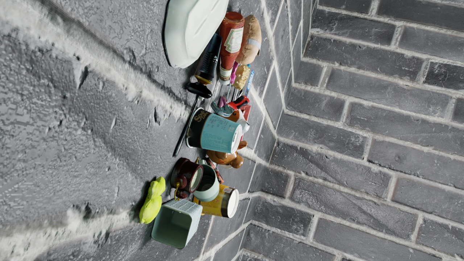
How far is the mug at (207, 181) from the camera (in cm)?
97.2
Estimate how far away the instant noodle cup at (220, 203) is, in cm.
107.0
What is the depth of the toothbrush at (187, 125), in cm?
81.4
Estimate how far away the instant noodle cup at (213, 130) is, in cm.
86.3
